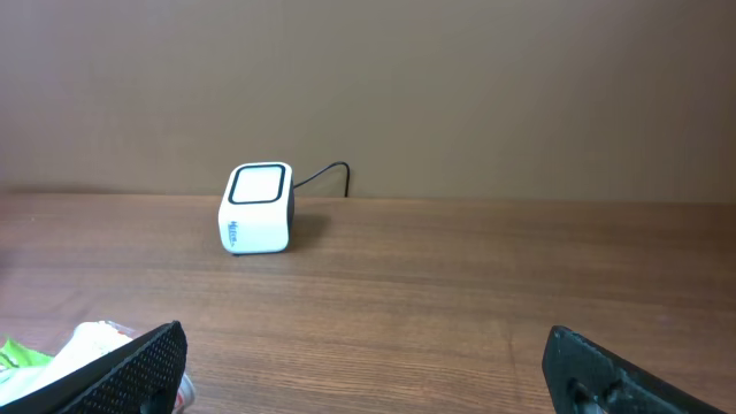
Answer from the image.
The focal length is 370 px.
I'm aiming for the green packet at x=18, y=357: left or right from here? Left
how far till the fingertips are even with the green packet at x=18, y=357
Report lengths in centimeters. About 16.0 centimeters
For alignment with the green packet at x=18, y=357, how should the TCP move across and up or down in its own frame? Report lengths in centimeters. 29.6 centimeters left / 17.8 centimeters down
